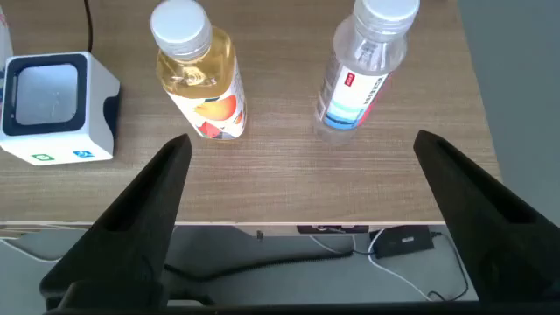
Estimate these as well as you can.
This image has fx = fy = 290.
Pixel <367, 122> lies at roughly 366 millimeters from the camera.
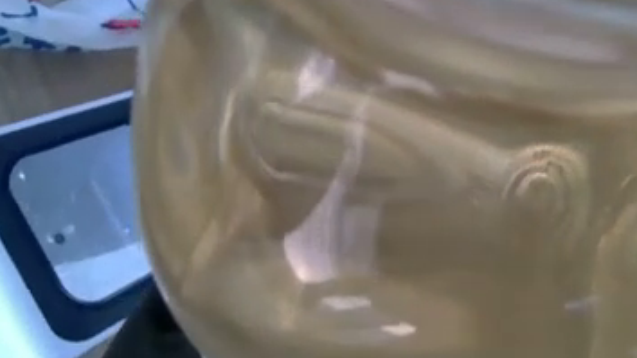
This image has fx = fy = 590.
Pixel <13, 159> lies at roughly 226 millimeters from the camera.
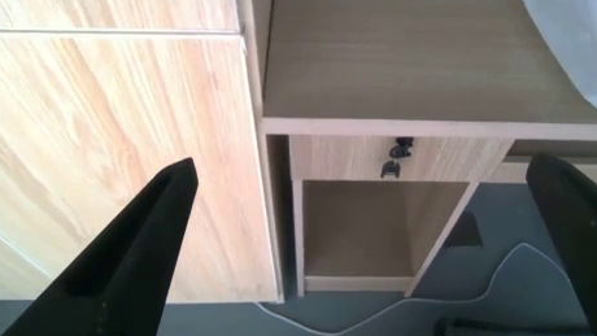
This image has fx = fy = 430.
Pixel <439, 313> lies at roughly 978 millimeters from the camera.
